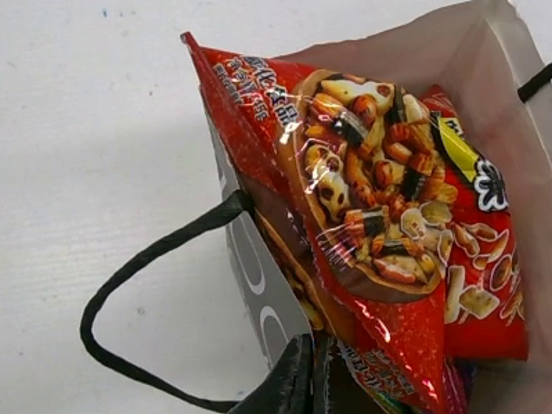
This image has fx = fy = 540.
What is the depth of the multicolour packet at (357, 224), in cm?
15.1
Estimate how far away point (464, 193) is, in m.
0.152
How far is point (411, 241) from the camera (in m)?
0.147
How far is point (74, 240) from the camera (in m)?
0.336
